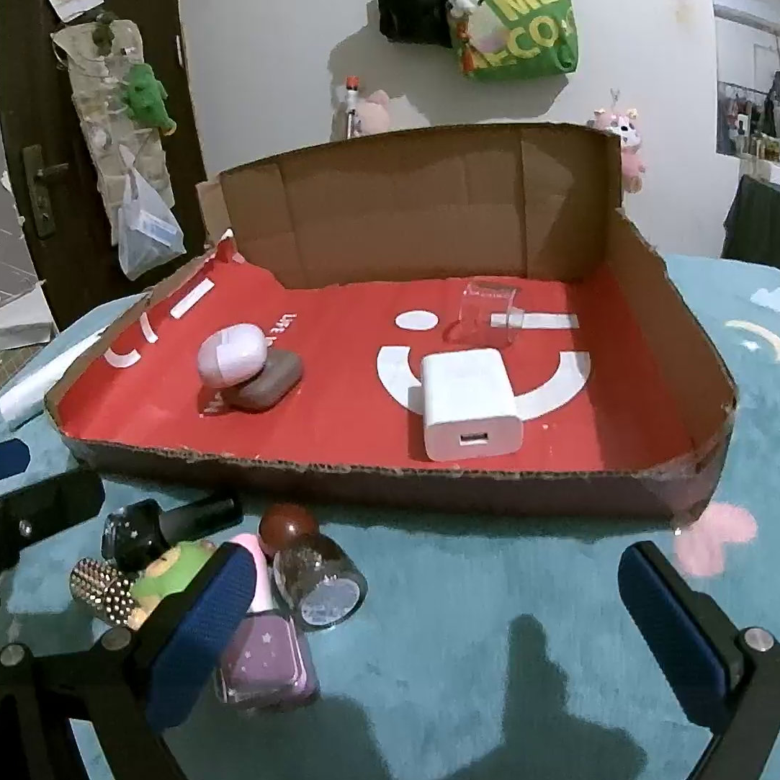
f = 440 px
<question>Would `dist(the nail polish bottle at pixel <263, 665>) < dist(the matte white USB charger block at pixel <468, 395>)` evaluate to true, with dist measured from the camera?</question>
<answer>Yes</answer>
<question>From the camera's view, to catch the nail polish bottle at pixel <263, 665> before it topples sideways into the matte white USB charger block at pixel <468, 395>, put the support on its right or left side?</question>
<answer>Right</answer>
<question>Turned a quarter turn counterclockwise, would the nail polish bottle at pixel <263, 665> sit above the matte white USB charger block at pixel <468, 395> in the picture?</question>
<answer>No</answer>
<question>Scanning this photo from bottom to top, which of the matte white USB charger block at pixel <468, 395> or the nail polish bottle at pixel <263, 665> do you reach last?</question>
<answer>The matte white USB charger block</answer>
